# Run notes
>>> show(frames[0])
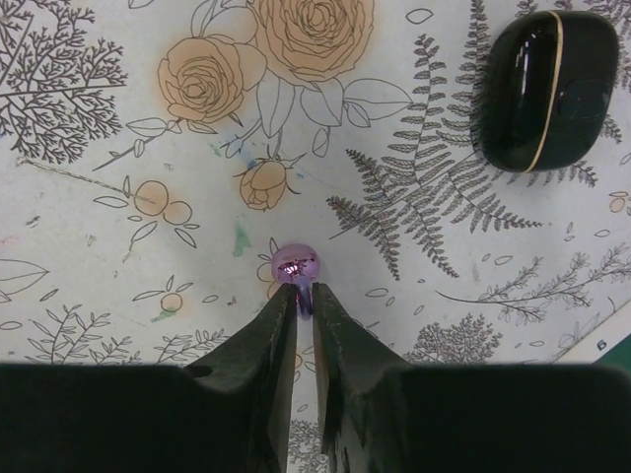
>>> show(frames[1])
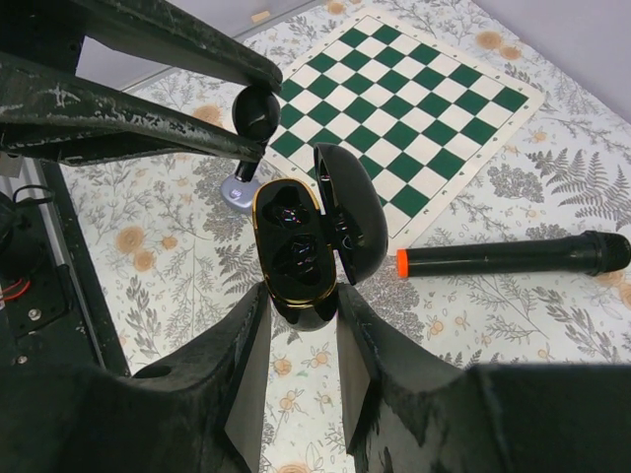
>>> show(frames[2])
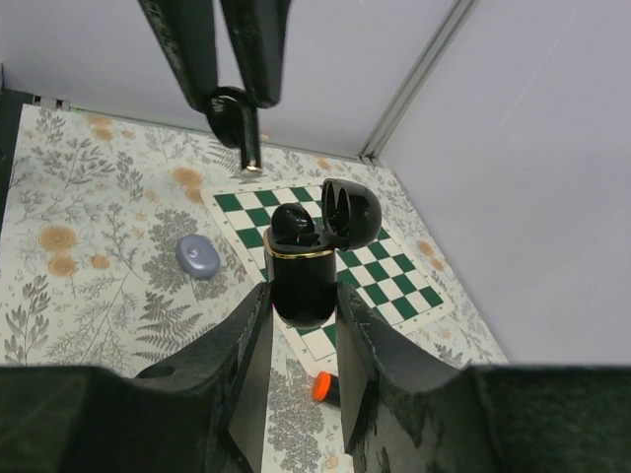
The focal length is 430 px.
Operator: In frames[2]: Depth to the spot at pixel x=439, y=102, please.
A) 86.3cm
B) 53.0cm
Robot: A) 86.3cm
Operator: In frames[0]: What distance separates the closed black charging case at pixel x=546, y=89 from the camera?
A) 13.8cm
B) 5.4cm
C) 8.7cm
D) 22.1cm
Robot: A) 13.8cm
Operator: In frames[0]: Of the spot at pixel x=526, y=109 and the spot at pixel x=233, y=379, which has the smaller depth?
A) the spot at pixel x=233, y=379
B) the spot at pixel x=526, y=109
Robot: A) the spot at pixel x=233, y=379
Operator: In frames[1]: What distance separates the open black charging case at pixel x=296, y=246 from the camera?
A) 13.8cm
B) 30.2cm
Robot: A) 13.8cm
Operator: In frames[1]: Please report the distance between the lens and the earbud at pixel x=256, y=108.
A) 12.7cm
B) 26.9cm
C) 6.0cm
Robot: A) 12.7cm
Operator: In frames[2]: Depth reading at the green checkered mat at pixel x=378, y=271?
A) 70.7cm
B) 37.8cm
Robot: A) 70.7cm
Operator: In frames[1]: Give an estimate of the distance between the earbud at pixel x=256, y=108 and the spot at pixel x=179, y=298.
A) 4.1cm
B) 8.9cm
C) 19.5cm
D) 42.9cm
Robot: D) 42.9cm
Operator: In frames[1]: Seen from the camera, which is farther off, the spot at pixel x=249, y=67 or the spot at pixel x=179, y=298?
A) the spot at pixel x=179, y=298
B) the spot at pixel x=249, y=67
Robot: A) the spot at pixel x=179, y=298
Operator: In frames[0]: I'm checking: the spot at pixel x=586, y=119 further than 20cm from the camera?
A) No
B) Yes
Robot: A) No
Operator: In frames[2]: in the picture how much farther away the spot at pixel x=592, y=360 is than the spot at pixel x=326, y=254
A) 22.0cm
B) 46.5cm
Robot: B) 46.5cm
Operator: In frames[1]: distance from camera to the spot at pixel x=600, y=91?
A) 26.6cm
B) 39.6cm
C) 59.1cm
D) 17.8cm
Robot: C) 59.1cm
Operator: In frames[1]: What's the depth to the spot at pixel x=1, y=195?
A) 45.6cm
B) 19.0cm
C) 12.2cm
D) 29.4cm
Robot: A) 45.6cm
